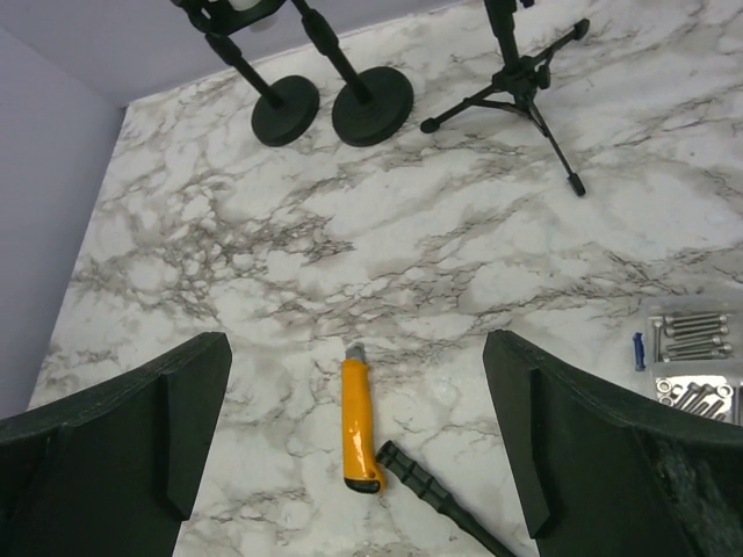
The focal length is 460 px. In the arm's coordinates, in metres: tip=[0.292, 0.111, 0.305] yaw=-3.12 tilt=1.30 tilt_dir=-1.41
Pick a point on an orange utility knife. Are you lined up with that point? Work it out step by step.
Orange utility knife: at (362, 475)
Where the gripper would land if lowered vertically: (519, 420)
Gap right in the picture ≈ -0.139 m
Gap up in the picture ≈ -0.042 m
Picture right, in the arm's axes = (cos(yaw), sin(yaw)) = (cos(-3.12), sin(-3.12)) = (-1.000, -0.022)
Picture up, in the arm's axes = (-sin(yaw), cos(yaw)) = (0.022, -1.000)
Move = gap right × picture right + gap up × picture up = -0.139 × (-1.000, -0.022) + (-0.042) × (0.022, -1.000) = (0.138, 0.045) m
Target = tip + move = (0.292, 0.111) + (0.138, 0.045) = (0.430, 0.156) m
Length of the move = √(0.138² + 0.045²) = 0.145 m
Lined up (within 0.02 m)? 0.145 ≥ 0.02, so no
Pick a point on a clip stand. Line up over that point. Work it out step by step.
Clip stand: at (525, 74)
Where the gripper would land if lowered vertically: (519, 420)
Gap right in the picture ≈ 0.057 m
Gap up in the picture ≈ 0.293 m
Picture right, in the arm's axes = (cos(yaw), sin(yaw)) = (cos(-3.12), sin(-3.12)) = (-1.000, -0.022)
Picture up, in the arm's axes = (-sin(yaw), cos(yaw)) = (0.022, -1.000)
Move = gap right × picture right + gap up × picture up = 0.057 × (-1.000, -0.022) + 0.293 × (0.022, -1.000) = (-0.051, -0.294) m
Target = tip + move = (0.292, 0.111) + (-0.051, -0.294) = (0.241, -0.183) m
Length of the move = √((-0.051)² + (-0.294)²) = 0.298 m
Lined up before moving (within 0.02 m)? 0.298 ≥ 0.02, so no
